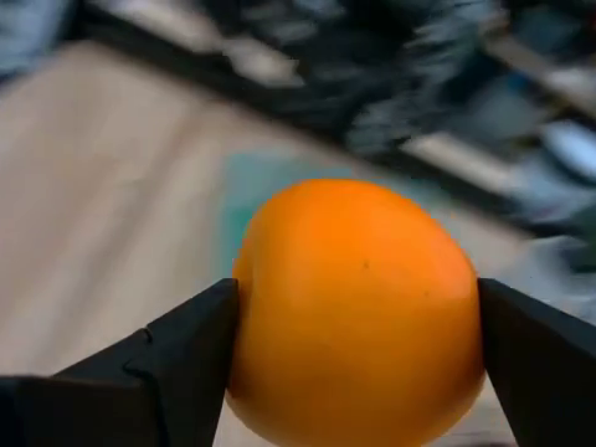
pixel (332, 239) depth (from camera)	9 cm
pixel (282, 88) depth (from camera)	52 cm
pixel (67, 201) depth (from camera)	35 cm
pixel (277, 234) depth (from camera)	10 cm
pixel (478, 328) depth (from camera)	9 cm
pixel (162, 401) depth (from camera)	6 cm
